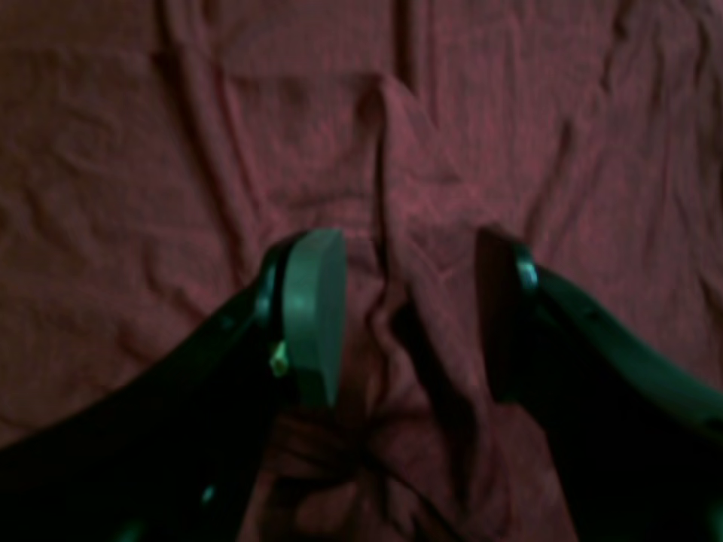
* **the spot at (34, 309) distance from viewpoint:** 16.4 centimeters
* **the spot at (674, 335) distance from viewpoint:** 16.7 centimeters
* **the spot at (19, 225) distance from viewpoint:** 16.9 centimeters
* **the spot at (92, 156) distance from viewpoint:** 17.3 centimeters
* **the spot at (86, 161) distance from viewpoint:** 17.3 centimeters
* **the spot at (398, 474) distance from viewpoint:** 15.4 centimeters
